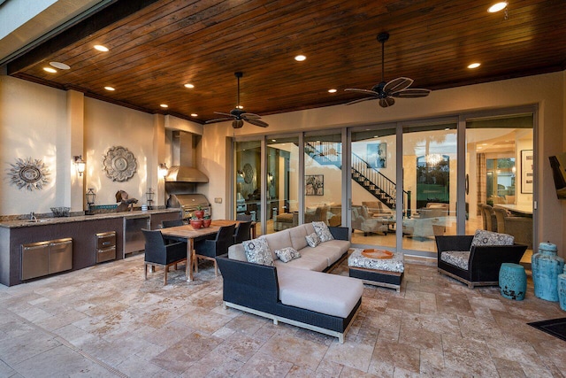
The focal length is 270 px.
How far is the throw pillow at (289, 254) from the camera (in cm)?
399.0
